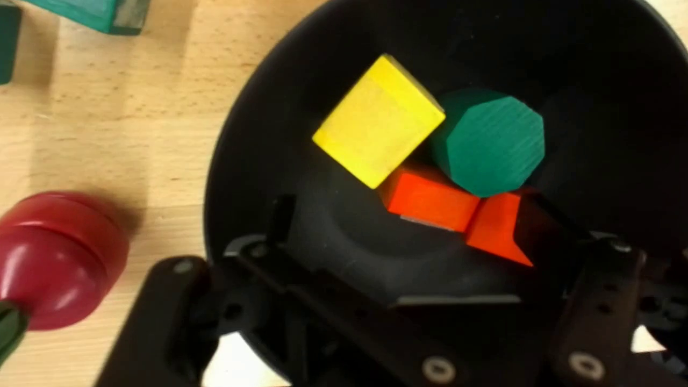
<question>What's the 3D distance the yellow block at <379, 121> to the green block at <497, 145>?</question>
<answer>4.6 cm</answer>
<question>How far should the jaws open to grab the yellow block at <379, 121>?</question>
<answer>4.1 cm</answer>
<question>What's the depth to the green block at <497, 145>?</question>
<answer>15.0 cm</answer>
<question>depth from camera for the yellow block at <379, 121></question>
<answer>14.4 cm</answer>
